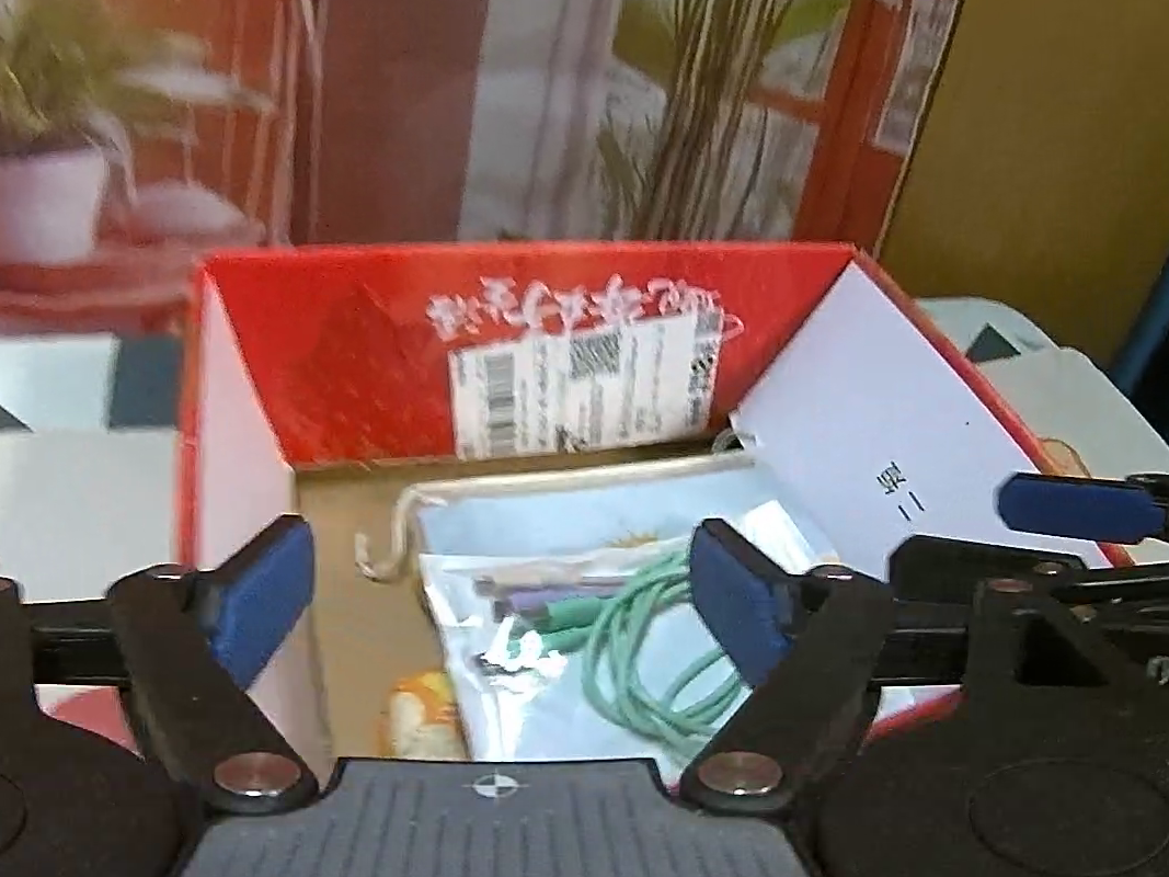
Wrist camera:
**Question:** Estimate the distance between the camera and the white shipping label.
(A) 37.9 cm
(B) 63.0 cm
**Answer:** A

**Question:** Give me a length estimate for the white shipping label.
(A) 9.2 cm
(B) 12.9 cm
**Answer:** B

